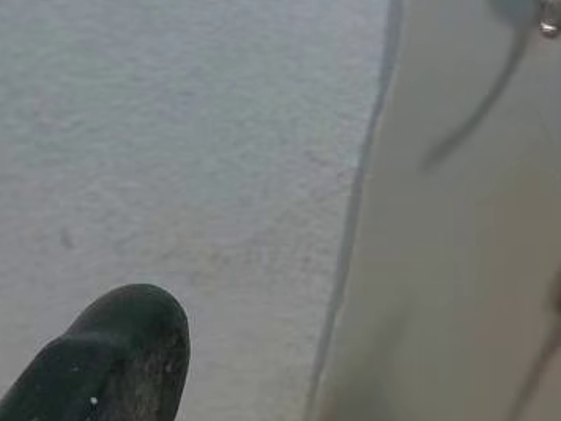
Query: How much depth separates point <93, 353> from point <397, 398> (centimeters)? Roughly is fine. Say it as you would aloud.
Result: seventeen centimetres
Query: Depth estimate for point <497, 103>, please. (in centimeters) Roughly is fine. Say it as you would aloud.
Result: twenty-two centimetres
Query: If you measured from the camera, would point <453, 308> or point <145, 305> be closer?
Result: point <145, 305>
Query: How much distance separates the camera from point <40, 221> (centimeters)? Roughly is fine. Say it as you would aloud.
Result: twenty-two centimetres
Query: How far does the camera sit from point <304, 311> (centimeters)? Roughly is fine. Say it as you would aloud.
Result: twenty-four centimetres
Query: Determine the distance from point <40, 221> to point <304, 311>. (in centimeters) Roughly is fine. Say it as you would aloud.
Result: ten centimetres
